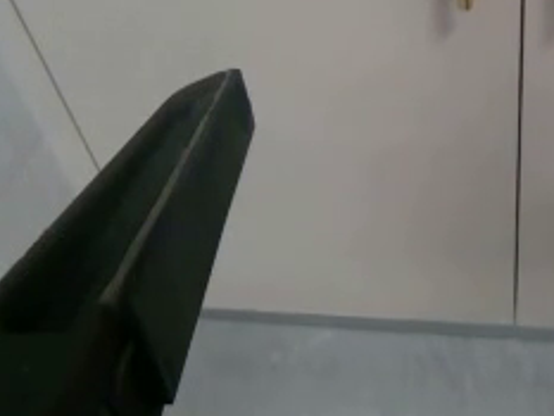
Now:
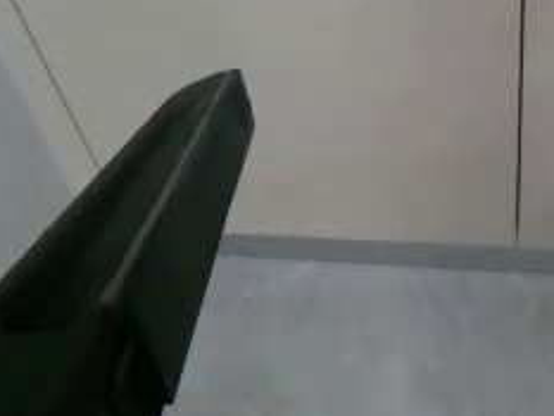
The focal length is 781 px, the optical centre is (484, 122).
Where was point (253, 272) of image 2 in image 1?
[278, 338]
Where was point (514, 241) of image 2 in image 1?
[512, 319]
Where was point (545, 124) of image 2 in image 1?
[540, 230]
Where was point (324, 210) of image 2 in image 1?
[345, 293]
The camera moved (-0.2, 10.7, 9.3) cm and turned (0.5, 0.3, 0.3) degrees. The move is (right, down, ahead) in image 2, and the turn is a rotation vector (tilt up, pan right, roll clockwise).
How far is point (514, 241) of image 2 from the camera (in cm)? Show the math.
In image 1: (512, 319)
Lens distortion: small
With the camera's turn undone = (512, 319) rotated by (-0.5, -0.3, -0.3) degrees = (509, 326)
Disparity in y = 326 − 241 = 85 px
Pixels from centre = 326 − 122 = 204 px
Depth = (focal length × move down − pixels from centre × move ahead) ÷ disparity = (781 × 10.7 − 204 × 9.3) ÷ 85 = (8356.7 − 1897.2) ÷ 85 = 6459.5 ÷ 85 = 76.0 cm
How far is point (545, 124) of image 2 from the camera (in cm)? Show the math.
In image 1: (540, 230)
Lens distortion: small
With the camera's turn undone = (540, 230) rotated by (-0.5, -0.3, -0.3) degrees = (537, 237)
Disparity in y = 237 − 124 = 113 px
Pixels from centre = 237 − 122 = 115 px
Depth = (focal length × move down − pixels from centre × move ahead) ÷ disparity = (781 × 10.7 − 115 × 9.3) ÷ 113 = (8356.7 − 1069.5) ÷ 113 = 7287.2 ÷ 113 = 64.5 cm
